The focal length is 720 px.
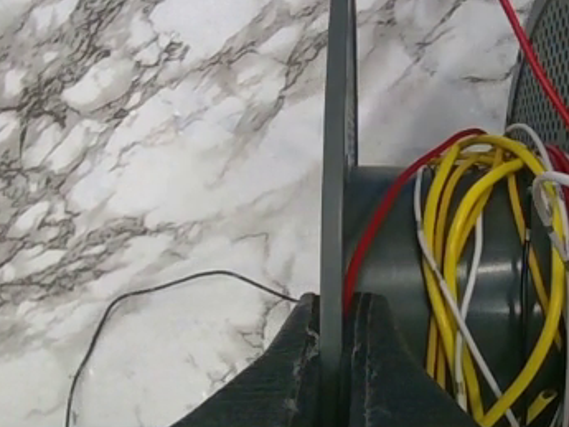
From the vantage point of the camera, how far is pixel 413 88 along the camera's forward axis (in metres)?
0.332

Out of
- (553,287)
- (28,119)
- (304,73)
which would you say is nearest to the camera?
(553,287)

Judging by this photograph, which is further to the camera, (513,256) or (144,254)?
(144,254)

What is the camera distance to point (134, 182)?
0.364 metres

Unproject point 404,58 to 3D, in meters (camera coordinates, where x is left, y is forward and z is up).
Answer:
(-0.058, 0.334, 0.073)

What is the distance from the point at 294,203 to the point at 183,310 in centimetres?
7.3

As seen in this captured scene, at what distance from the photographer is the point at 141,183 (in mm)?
363

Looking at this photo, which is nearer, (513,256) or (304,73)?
(513,256)

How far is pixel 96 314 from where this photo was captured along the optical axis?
36.0cm

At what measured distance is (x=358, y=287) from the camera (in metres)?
0.161

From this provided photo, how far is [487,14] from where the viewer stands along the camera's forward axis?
0.326 m

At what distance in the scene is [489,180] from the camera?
166 millimetres

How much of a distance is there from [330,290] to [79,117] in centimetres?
28.8

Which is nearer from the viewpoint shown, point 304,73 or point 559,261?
point 559,261

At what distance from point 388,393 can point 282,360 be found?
0.76 inches

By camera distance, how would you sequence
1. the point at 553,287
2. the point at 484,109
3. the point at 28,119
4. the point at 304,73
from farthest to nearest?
1. the point at 28,119
2. the point at 304,73
3. the point at 484,109
4. the point at 553,287

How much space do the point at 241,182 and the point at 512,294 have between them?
0.206m

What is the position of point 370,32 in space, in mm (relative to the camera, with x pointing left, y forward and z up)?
(-42, 341, 87)

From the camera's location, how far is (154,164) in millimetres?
362

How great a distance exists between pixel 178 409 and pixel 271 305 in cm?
6.6

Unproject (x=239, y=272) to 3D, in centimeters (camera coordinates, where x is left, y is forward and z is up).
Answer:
(2.0, 34.3, -2.8)

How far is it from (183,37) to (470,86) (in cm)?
14.5

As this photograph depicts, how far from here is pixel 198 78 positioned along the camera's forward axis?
362 millimetres
